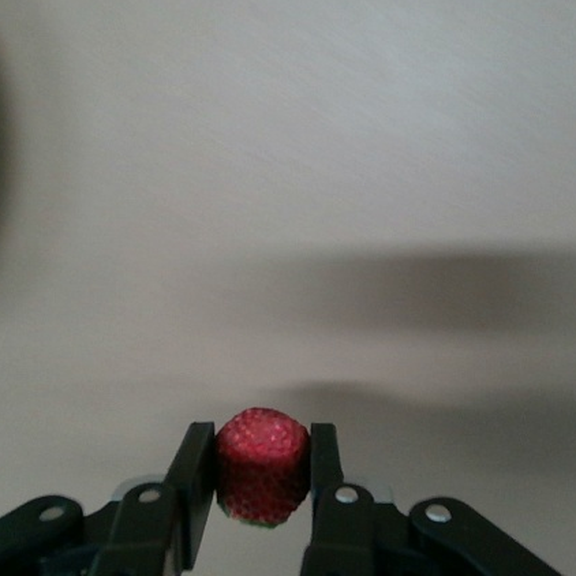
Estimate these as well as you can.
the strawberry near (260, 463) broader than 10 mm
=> yes
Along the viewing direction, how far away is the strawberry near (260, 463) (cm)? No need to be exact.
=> about 13 cm
